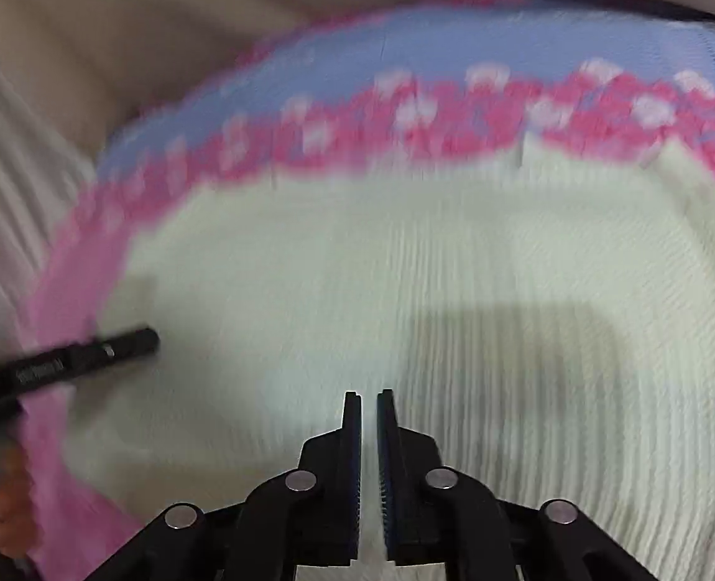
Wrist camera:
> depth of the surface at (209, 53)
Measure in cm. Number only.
56.4
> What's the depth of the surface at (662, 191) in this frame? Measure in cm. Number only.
18.2
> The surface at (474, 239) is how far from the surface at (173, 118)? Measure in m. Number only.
0.562
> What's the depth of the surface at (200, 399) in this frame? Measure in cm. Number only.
25.0
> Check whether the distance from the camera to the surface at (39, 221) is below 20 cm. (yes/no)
No.
